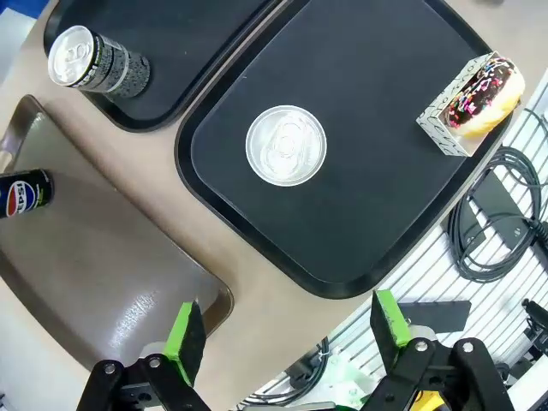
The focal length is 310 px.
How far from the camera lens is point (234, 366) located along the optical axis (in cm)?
36.6

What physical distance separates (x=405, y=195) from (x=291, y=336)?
209mm

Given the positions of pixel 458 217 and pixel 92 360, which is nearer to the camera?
pixel 92 360

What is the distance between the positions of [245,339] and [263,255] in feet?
0.385

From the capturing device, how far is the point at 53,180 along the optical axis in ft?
1.091

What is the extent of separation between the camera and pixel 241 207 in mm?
322

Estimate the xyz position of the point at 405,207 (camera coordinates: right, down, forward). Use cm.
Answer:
(13.9, -0.2, 30.9)

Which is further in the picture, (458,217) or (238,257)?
(458,217)

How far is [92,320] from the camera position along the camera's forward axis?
37.1 cm

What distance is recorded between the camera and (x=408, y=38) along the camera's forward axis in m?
0.272

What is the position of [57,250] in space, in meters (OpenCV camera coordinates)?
(-0.298, 0.056, 0.352)

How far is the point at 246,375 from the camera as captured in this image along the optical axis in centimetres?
36.8

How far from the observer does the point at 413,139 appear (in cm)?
29.4

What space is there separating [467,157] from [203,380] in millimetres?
434

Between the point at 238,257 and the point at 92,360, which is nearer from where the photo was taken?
the point at 238,257

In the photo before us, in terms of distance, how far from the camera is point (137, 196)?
33.0 cm

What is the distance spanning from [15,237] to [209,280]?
1.072ft

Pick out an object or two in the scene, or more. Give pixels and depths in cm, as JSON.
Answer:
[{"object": "blue cola can", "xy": [21, 193], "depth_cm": 27.3}]
